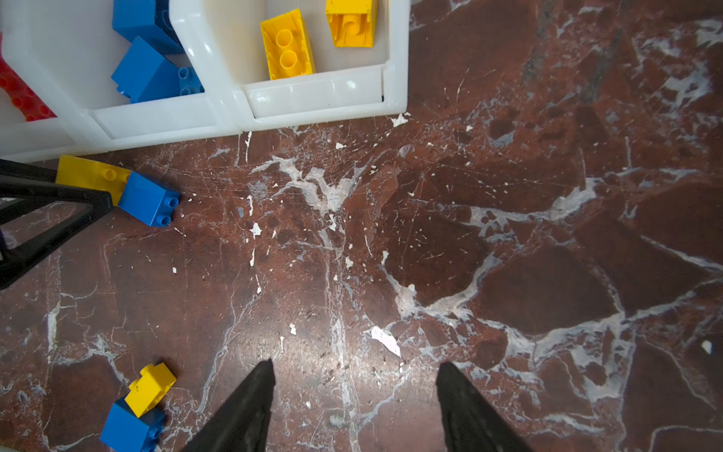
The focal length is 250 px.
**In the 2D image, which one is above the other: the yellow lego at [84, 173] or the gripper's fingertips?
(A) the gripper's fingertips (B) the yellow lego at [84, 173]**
B

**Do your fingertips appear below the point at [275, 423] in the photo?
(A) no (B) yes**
A

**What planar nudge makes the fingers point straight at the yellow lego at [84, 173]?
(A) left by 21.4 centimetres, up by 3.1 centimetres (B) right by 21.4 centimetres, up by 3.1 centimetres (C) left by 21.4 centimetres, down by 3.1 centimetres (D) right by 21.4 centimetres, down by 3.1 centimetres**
A

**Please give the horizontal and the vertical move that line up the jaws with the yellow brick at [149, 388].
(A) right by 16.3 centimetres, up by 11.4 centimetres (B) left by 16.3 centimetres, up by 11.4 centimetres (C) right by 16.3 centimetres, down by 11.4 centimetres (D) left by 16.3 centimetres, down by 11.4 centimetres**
D

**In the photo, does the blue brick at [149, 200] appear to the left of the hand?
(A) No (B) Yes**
B

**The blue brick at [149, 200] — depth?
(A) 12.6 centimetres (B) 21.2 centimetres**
B

